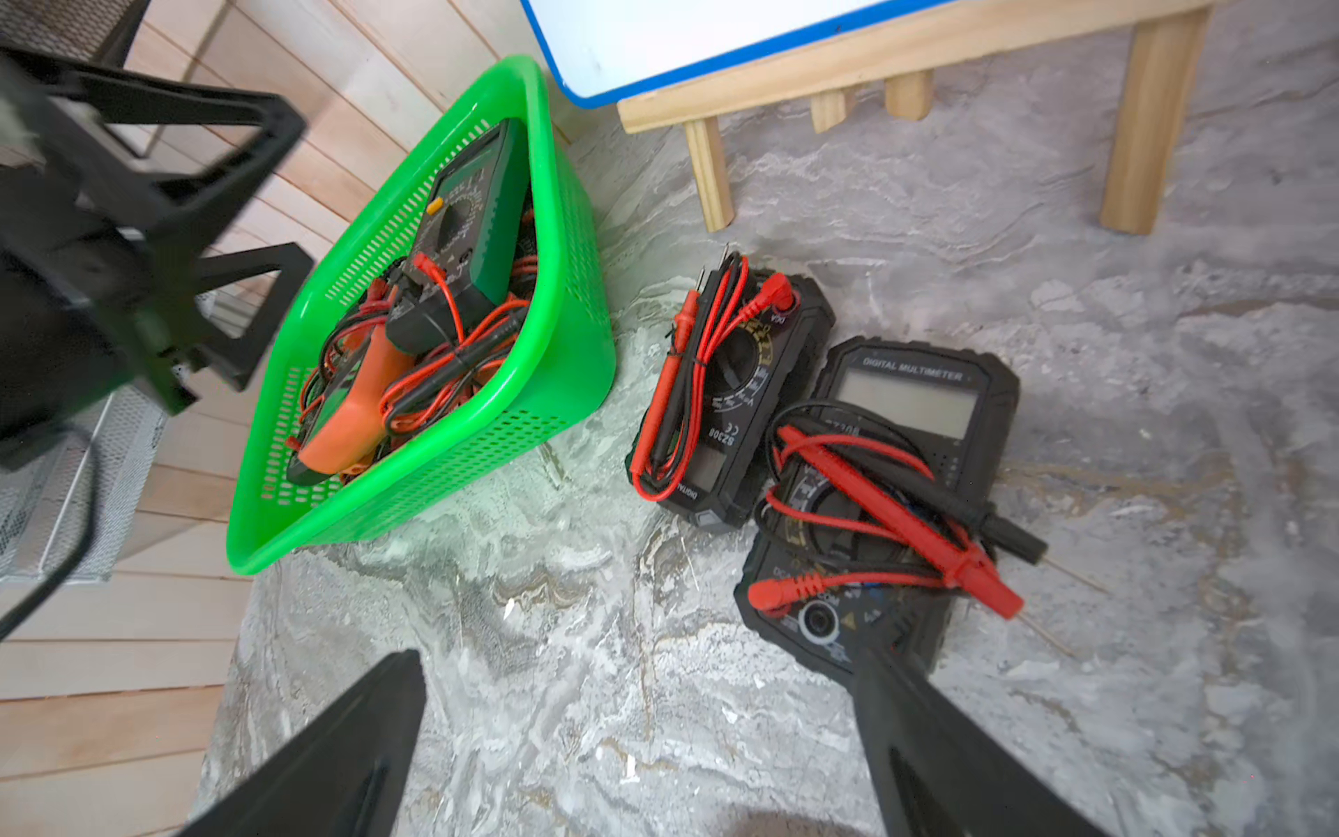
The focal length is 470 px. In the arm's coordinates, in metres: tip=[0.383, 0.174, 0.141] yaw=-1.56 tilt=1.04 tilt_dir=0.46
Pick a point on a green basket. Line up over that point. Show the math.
Green basket: pixel (508, 448)
Going straight down, the gripper lands at: (802, 665)
Gap right in the picture: about -0.186 m
Gap up in the picture: about 0.115 m
Picture right, in the arm's axes = (cos(yaw), sin(yaw)) = (cos(-1.56), sin(-1.56)) = (0.011, -1.000)
Picture up, in the arm's axes = (-sin(yaw), cos(yaw)) = (1.000, 0.011)
Move = gap right * picture right + gap up * picture up = -0.186 * (0.011, -1.000) + 0.115 * (1.000, 0.011) = (0.113, 0.187) m
Target = tip + move = (0.383, 0.174) + (0.113, 0.187) = (0.496, 0.361) m
Distance to move = sqrt(0.113^2 + 0.187^2) = 0.218 m
Lined up before moving (within 0.02 m)? 0.218 >= 0.02, so no
